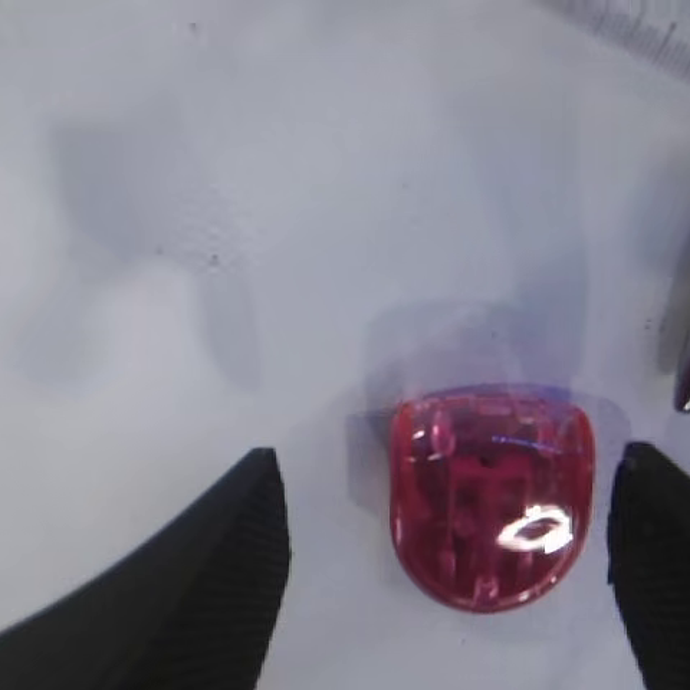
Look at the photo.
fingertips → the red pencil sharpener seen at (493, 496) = 0.012 m
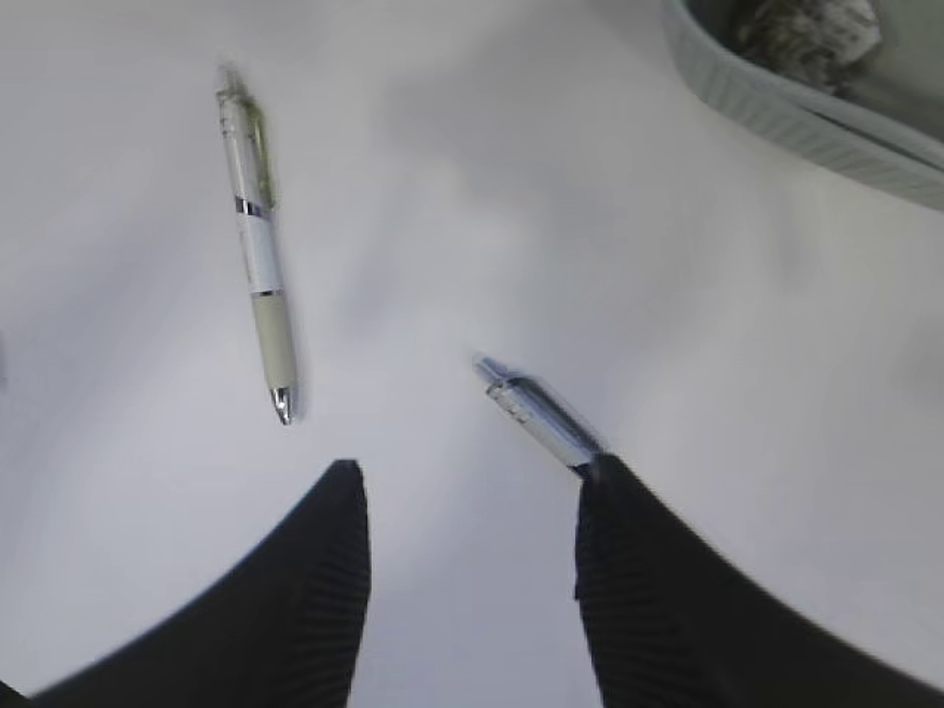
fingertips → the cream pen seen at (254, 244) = 0.205 m
